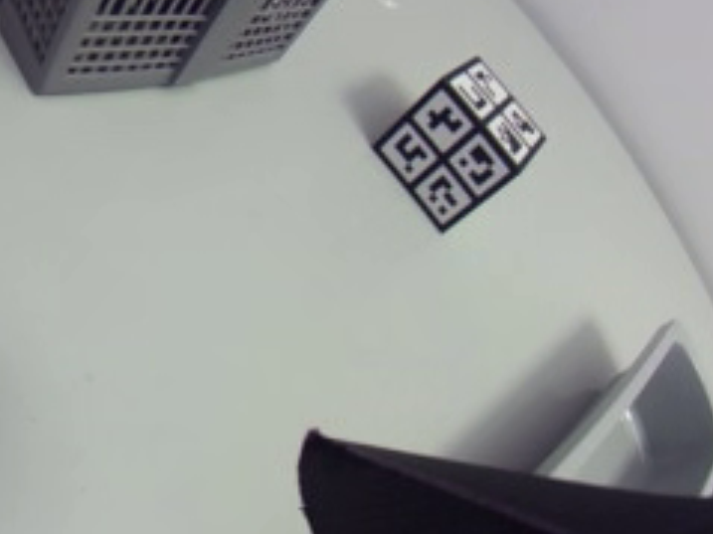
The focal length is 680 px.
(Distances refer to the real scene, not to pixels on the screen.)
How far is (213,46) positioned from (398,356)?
0.515ft

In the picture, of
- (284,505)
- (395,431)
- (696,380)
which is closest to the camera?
(284,505)

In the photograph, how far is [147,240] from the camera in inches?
9.65

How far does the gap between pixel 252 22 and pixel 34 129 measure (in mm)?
108

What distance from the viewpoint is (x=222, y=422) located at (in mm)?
230

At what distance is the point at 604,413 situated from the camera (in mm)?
295

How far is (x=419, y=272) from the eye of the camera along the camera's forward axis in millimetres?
338

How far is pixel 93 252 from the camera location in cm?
22.8

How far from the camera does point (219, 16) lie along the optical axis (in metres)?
0.259

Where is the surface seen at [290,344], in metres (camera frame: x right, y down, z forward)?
(-0.025, 0.030, 0.265)

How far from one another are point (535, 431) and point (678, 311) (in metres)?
0.295

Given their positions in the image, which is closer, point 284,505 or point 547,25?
point 284,505

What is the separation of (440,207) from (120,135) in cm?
17.2

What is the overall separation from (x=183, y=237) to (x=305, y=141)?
0.100 m

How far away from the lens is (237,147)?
30.0 cm

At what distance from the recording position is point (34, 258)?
0.212 meters

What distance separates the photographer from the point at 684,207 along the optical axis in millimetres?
661

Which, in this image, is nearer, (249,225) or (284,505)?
(284,505)

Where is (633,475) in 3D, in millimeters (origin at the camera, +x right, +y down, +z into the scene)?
(183, 124, 389)

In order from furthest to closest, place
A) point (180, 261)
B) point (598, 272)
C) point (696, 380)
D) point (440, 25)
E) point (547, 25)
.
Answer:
1. point (547, 25)
2. point (440, 25)
3. point (598, 272)
4. point (696, 380)
5. point (180, 261)

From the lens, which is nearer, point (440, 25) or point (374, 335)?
point (374, 335)

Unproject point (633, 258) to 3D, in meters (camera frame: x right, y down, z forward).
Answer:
(0.236, -0.008, 0.536)
